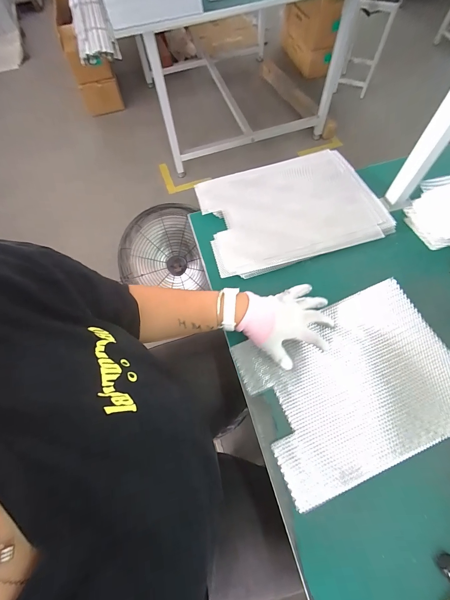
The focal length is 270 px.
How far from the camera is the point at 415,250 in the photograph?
0.552 metres

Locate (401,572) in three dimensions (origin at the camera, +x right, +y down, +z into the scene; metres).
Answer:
(0.225, 0.346, 0.349)

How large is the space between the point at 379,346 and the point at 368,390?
7.8cm

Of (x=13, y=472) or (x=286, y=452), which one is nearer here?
(x=13, y=472)

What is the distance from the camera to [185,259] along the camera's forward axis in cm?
107.9

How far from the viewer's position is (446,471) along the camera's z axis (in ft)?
1.350

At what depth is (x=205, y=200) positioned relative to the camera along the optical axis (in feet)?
2.019

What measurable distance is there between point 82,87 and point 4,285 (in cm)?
235.0

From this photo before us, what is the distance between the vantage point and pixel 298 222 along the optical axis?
1.857ft

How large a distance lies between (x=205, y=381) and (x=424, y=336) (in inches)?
16.05

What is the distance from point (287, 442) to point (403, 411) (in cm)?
18.5

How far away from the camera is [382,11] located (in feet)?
4.706

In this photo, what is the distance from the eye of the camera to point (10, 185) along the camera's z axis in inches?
72.79

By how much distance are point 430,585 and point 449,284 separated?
0.462 metres

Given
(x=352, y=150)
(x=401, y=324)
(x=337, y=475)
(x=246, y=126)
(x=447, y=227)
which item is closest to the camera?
(x=337, y=475)

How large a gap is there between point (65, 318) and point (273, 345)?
0.291 meters

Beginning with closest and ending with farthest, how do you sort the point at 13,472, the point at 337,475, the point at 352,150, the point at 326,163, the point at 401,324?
the point at 13,472 < the point at 337,475 < the point at 401,324 < the point at 326,163 < the point at 352,150

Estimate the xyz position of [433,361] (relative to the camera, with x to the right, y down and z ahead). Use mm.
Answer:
(337, 100, 444)

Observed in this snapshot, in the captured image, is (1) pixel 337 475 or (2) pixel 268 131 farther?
(2) pixel 268 131

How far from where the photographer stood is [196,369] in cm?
59.9

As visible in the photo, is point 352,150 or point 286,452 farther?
point 352,150

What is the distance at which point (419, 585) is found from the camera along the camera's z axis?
1.112 ft

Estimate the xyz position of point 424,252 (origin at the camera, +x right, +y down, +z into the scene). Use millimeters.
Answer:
(397, -94, 545)
